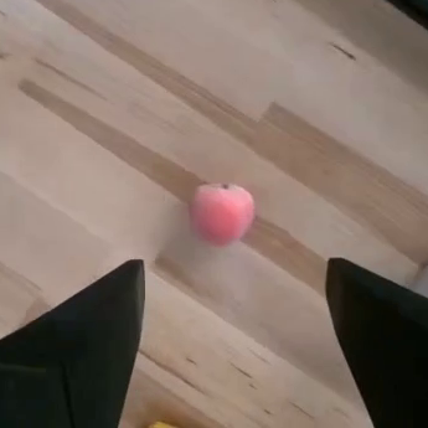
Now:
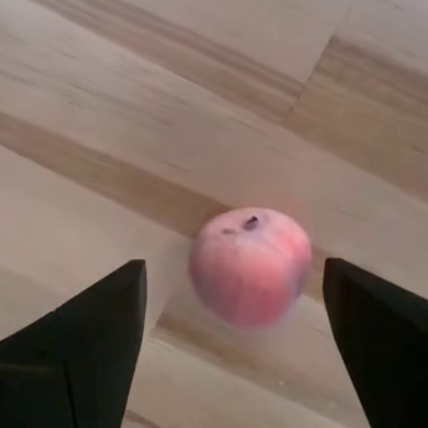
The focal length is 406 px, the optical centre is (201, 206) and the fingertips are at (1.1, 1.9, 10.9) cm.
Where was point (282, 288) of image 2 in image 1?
[237, 222]
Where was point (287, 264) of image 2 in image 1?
[242, 209]
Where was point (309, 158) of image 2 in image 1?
[258, 162]
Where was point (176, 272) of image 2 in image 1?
[174, 223]
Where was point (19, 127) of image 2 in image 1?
[99, 125]
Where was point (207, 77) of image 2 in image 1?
[209, 113]
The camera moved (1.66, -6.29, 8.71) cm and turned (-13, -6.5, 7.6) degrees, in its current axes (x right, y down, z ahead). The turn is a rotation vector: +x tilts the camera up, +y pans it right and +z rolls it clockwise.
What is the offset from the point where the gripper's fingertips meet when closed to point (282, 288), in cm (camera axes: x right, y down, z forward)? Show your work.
Same point in image 1: (237, 222)
Lens distortion: small
Corrected for the turn = (237, 222) rotated by (13, 6.5, -7.6) degrees = (281, 120)
Parallax in y = 120 - 288 = -168 px
Pixels from centre = 120 - 206 = -86 px
Depth = (focal length × move down - pixels from centre × move ahead) / parallax = (406 × (-6.29) - (-86) × 8.71) / (-168) = (-2553.74 - (-749.06)) / (-168) = -1804.68 / (-168) = 10.7 cm
Right of the camera = (x - centre x) × depth / focal length = (282 - 201) × 10.7 / 406 = 2.1 cm
Down from the camera = (y - centre y) × depth / focal length = (288 - 206) × 10.7 / 406 = 2.2 cm
From the fingertips = (right, down, depth) - fingertips = (2.1, 2.2, 10.7) - (1.1, 1.9, 10.9) = (1.0, 0.3, -0.2) cm
Between the fingers? yes
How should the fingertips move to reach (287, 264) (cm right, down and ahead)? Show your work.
Same point in image 1: (242, 209)
Lens distortion: small
Corrected for the turn = (242, 209) rotated by (13, 6.5, -7.6) degrees = (285, 106)
Parallax in y = 106 - 264 = -158 px
Pixels from centre = 106 - 206 = -100 px
Depth = (focal length × move down - pixels from centre × move ahead) / parallax = (406 × (-6.29) - (-100) × 8.71) / (-158) = (-2553.74 - (-871)) / (-158) = -1682.74 / (-158) = 10.7 cm
Right of the camera = (x - centre x) × depth / focal length = (287 - 201) × 10.7 / 406 = 2.3 cm
Down from the camera = (y - centre y) × depth / focal length = (264 - 206) × 10.7 / 406 = 1.5 cm
From the fingertips = (right, down, depth) - fingertips = (2.3, 1.5, 10.7) - (1.1, 1.9, 10.9) = (1.2, -0.4, -0.2) cm
Between the fingers? yes
